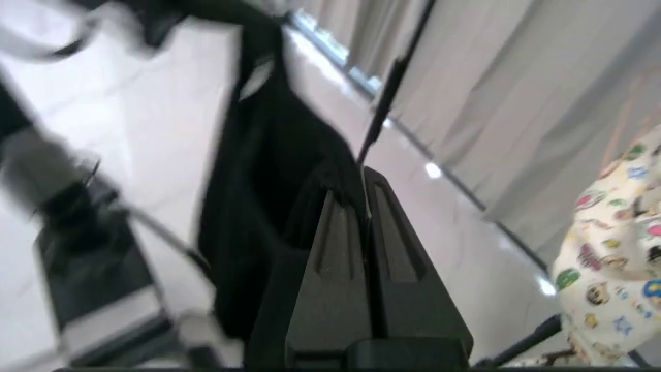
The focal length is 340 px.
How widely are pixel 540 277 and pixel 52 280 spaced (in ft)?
5.699

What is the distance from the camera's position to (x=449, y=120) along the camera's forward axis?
1.780m

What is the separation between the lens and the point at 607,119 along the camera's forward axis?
1.232 meters

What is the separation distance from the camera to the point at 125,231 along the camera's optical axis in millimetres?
638

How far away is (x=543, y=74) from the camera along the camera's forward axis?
1362 mm

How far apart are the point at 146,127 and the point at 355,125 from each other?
3.639ft

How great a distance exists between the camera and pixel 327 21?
2451 millimetres

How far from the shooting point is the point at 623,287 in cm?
50.6

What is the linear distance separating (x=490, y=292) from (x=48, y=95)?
86.02 inches

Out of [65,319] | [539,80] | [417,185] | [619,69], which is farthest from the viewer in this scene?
[417,185]

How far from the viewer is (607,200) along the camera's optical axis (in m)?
0.654

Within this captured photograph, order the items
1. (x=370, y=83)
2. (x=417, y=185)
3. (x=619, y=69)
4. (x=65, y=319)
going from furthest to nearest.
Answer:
(x=370, y=83), (x=417, y=185), (x=619, y=69), (x=65, y=319)

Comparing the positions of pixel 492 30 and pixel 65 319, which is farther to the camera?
pixel 492 30

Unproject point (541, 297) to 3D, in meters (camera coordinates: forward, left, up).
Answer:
(1.434, -0.924, -0.484)

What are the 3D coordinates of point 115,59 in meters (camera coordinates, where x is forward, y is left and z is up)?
(1.871, 1.205, 0.712)

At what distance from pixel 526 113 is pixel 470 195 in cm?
50.0

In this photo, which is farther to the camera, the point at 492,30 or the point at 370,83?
the point at 370,83

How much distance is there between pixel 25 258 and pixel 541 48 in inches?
77.74

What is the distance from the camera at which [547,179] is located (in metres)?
1.456

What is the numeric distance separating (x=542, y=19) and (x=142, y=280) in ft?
5.306

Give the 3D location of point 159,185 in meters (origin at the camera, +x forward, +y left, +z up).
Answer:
(1.346, 0.682, 0.000)

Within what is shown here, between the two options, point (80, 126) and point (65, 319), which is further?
point (80, 126)

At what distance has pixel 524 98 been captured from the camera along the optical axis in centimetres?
144.9
